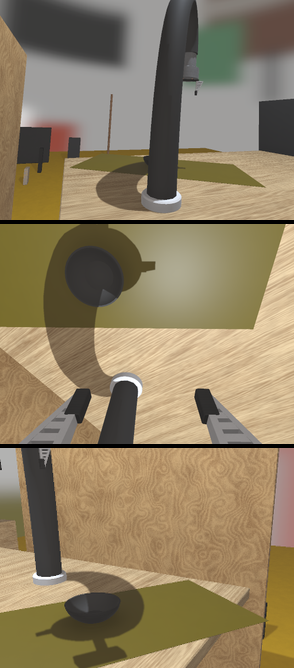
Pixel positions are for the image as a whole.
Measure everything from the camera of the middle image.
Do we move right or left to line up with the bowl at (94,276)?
From what I can see, left.
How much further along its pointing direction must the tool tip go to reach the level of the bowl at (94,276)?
0.289m from the fingertips.
